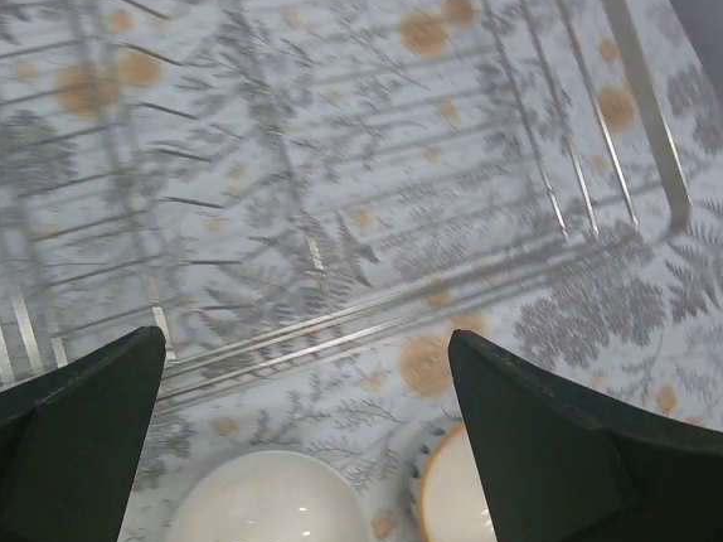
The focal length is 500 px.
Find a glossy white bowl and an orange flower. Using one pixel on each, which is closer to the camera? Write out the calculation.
Glossy white bowl: pixel (273, 514), depth: about 33.5 cm
Orange flower: pixel (422, 30), depth: about 39.7 cm
Comparison: 33.5 < 39.7
Closer to the camera: glossy white bowl
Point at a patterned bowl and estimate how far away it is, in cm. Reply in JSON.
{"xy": [450, 508], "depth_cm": 34.4}
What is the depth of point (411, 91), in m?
0.389
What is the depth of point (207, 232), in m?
0.348
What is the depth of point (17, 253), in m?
0.323
